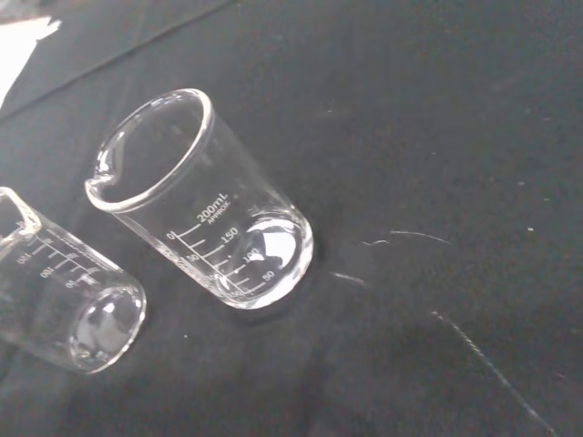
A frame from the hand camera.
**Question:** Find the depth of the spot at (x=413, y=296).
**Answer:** The distance from the camera to the spot at (x=413, y=296) is 9.5 in.

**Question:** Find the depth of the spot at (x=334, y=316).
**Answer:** The distance from the camera to the spot at (x=334, y=316) is 10.1 in.

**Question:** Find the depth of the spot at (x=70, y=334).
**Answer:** The distance from the camera to the spot at (x=70, y=334) is 12.7 in.

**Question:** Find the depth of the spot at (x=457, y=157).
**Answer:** The distance from the camera to the spot at (x=457, y=157) is 10.8 in.

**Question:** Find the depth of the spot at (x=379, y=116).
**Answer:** The distance from the camera to the spot at (x=379, y=116) is 12.6 in.

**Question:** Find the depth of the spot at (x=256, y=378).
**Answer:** The distance from the camera to the spot at (x=256, y=378) is 10.2 in.

